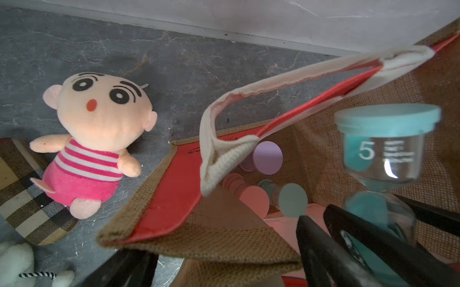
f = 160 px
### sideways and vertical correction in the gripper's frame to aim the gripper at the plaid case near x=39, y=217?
Left by 257 mm, then down by 100 mm

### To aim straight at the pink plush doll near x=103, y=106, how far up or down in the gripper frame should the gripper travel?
Up by 30 mm

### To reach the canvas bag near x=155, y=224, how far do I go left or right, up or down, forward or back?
Left by 31 mm, then up by 26 mm, then back by 17 mm

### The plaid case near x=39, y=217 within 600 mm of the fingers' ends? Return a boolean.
True

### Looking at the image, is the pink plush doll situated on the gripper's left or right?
Left

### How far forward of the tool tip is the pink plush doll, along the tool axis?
134 mm

